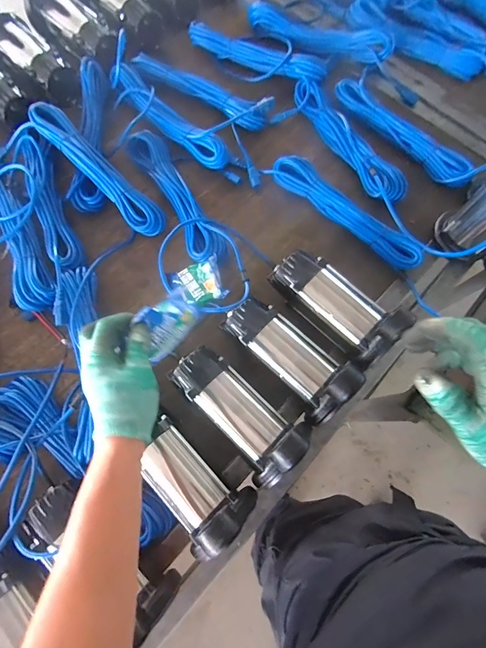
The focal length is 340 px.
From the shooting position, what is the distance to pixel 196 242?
681 millimetres

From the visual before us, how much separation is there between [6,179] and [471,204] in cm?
90.7

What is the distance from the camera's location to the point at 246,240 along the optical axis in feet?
2.265

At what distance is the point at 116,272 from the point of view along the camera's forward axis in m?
0.664

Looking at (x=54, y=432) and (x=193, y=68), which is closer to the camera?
(x=54, y=432)

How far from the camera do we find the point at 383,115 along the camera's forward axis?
77.6cm

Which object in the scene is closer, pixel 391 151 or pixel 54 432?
pixel 54 432

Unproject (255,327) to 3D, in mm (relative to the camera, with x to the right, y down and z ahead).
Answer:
(21, 5, 575)

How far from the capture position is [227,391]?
22.07 inches

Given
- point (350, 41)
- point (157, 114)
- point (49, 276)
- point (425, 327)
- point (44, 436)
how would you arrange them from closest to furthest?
1. point (425, 327)
2. point (44, 436)
3. point (49, 276)
4. point (157, 114)
5. point (350, 41)

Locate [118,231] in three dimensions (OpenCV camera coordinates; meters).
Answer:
(-0.258, -0.190, 0.714)

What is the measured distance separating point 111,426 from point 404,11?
3.878ft

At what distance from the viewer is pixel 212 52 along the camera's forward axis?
2.806 ft

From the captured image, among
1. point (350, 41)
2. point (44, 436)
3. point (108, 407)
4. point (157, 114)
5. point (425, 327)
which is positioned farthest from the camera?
point (350, 41)

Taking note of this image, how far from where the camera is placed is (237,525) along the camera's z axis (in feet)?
1.449

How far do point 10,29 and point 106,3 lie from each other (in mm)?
243

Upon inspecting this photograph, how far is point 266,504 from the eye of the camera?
561 mm

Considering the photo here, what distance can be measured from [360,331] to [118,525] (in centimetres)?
45.6

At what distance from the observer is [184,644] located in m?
1.182

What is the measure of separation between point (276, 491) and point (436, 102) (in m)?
0.976

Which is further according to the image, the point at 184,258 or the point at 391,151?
the point at 391,151

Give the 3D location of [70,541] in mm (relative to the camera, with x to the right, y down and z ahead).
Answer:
(-151, 190, 302)

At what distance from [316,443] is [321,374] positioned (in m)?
0.132
